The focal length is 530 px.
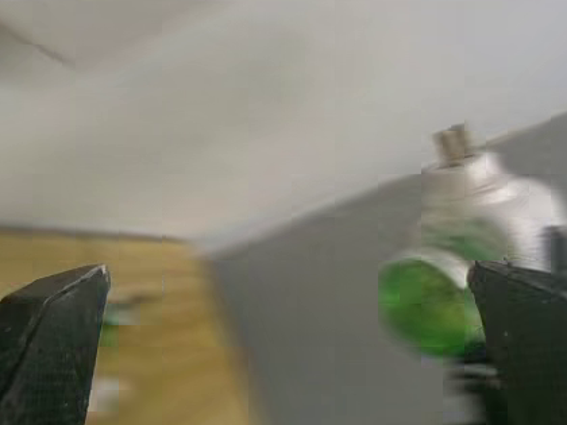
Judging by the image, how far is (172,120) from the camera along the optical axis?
30.0 cm

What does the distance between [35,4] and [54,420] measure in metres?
0.104

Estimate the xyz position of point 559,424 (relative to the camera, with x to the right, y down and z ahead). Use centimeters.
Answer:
(3.9, 3.0, 7.6)

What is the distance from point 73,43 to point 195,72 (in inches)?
3.97

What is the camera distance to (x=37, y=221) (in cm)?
37.6

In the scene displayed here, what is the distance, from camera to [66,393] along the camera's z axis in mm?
76

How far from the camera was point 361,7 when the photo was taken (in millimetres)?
258

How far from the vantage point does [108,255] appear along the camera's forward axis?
46.3 cm

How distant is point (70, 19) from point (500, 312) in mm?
125

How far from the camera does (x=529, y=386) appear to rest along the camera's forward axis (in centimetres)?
8.4

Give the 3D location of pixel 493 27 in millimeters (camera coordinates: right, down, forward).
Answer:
(137, -121, 366)

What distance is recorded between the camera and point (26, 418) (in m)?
0.063

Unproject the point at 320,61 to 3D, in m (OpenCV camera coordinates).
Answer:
(0.020, -0.084, 0.303)

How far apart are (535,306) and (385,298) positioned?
129 mm

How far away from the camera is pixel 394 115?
1.569 feet

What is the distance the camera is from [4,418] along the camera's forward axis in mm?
58
